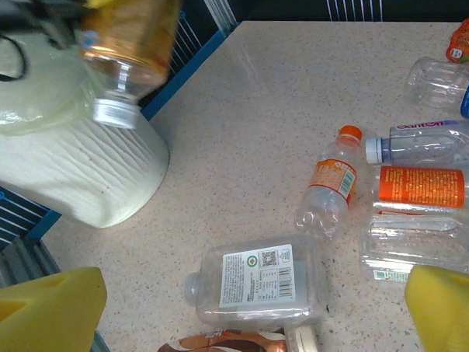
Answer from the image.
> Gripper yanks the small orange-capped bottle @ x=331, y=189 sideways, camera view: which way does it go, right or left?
left
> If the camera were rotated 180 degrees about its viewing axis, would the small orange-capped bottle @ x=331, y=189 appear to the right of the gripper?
no
